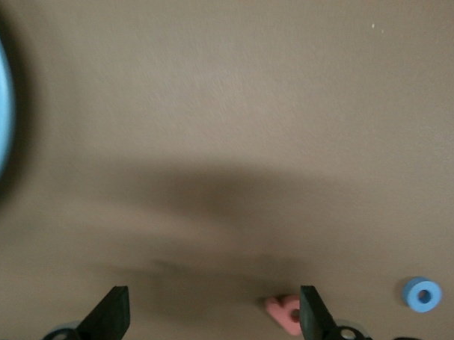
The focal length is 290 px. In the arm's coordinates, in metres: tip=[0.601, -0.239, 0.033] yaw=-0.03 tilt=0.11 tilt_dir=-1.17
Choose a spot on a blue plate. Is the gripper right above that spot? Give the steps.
Blue plate: pixel (2, 102)
Where the gripper would land: (216, 259)
Error right in the image ≈ -0.119 m
Error up in the image ≈ 0.108 m
Image right, in the arm's axes = (cos(yaw), sin(yaw)) = (cos(-0.03), sin(-0.03)) = (1.000, -0.030)
Image up, in the arm's axes = (-sin(yaw), cos(yaw)) = (0.030, 1.000)
Move = error right × image right + error up × image up = -0.119 × (1.000, -0.030) + 0.108 × (0.030, 1.000) = (-0.116, 0.112) m
Goal = tip + move = (0.601, -0.239) + (-0.116, 0.112) = (0.485, -0.127) m
Distance to move = √((-0.116)² + 0.112²) = 0.161 m
Lined up (within 0.02 m)? 0.161 ≥ 0.02, so no
